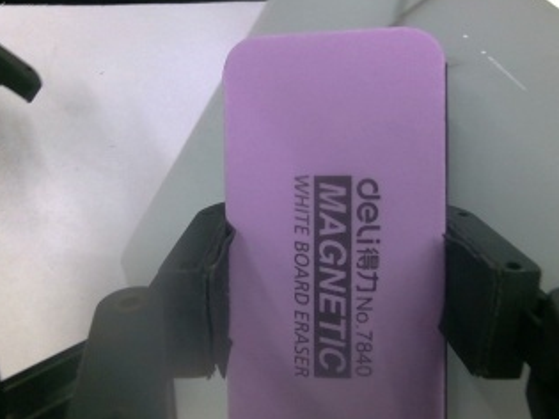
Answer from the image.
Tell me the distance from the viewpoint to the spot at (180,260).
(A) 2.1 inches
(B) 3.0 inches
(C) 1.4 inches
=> B
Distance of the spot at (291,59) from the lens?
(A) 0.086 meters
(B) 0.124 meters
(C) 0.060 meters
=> A
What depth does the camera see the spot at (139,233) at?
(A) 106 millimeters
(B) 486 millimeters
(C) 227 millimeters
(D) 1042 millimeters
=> C
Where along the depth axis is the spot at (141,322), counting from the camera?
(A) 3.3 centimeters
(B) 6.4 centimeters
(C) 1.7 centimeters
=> B
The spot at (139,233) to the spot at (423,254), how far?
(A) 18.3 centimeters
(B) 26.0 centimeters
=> A
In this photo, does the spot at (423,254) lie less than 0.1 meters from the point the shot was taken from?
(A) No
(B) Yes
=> B
